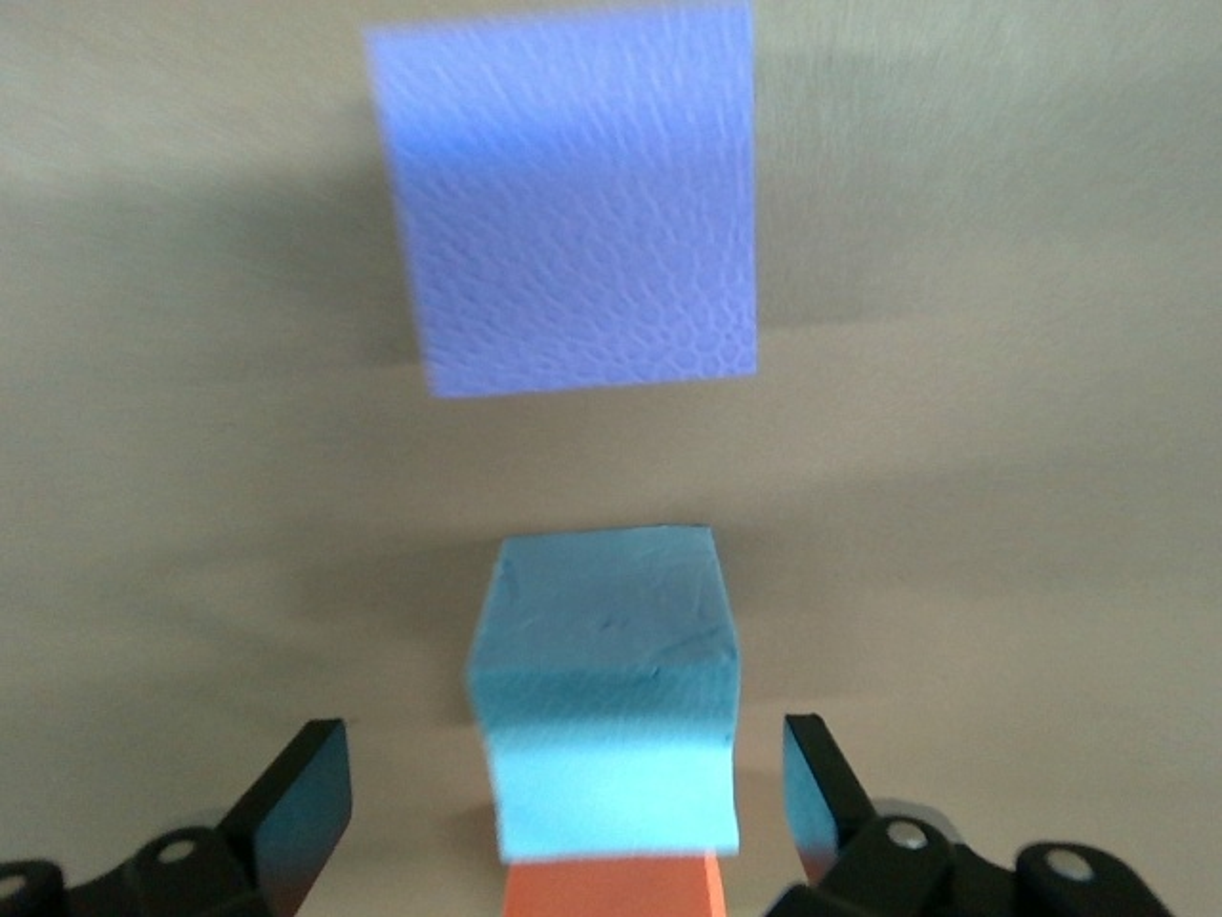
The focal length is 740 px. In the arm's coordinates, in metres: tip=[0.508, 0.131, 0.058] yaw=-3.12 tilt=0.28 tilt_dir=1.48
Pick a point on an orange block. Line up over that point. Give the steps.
Orange block: at (634, 887)
Where the gripper would land: (567, 728)
Gap right in the image ≈ 0.015 m
Gap up in the image ≈ -0.080 m
Image right, in the arm's axes = (cos(yaw), sin(yaw)) = (cos(-3.12), sin(-3.12)) = (-1.000, -0.022)
Image up, in the arm's axes = (-sin(yaw), cos(yaw)) = (0.022, -1.000)
Move = gap right × image right + gap up × image up = 0.015 × (-1.000, -0.022) + (-0.080) × (0.022, -1.000) = (-0.017, 0.080) m
New position = tip + move = (0.508, 0.131) + (-0.017, 0.080) = (0.491, 0.211) m
Length of the move = √((-0.017)² + 0.080²) = 0.082 m
Lined up to begin with (within 0.02 m)? 0.082 ≥ 0.02, so no
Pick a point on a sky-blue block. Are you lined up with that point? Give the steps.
Sky-blue block: at (604, 654)
Where the gripper would land: (567, 728)
Gap right in the image ≈ 0.008 m
Gap up in the image ≈ 0.014 m
Image right, in the arm's axes = (cos(yaw), sin(yaw)) = (cos(-3.12), sin(-3.12)) = (-1.000, -0.022)
Image up, in the arm's axes = (-sin(yaw), cos(yaw)) = (0.022, -1.000)
Move = gap right × image right + gap up × image up = 0.008 × (-1.000, -0.022) + 0.014 × (0.022, -1.000) = (-0.008, -0.014) m
New position = tip + move = (0.508, 0.131) + (-0.008, -0.014) = (0.500, 0.117) m
Length of the move = √((-0.008)² + (-0.014)²) = 0.016 m
Lined up (within 0.02 m)? 0.016 < 0.02, so yes
